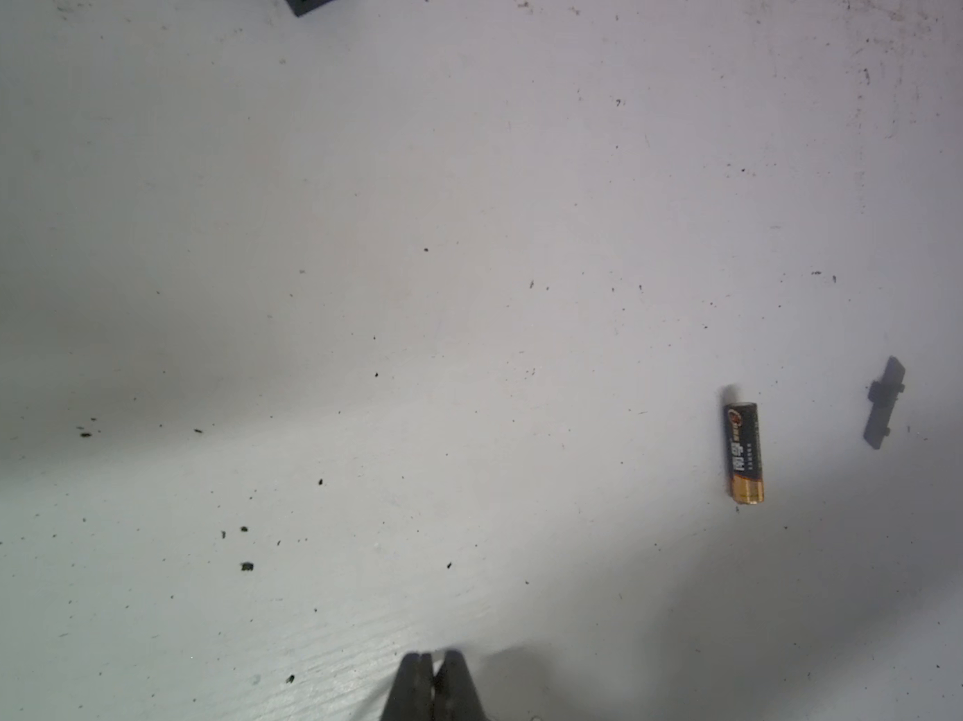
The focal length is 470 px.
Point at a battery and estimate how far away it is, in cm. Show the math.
Position in the image: (738, 413)
Opposite edges: (739, 403), (748, 503)
Span in pixels = sqrt((748 - 739)^2 + (503 - 403)^2) = 100 px
Actual span ≈ 5.0 cm
Distance = focal length * actual span / span in pixels = 470 * 5.0 / 100 = 23.5 cm
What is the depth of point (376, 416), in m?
0.184
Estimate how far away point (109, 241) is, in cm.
15.2
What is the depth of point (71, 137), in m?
0.148
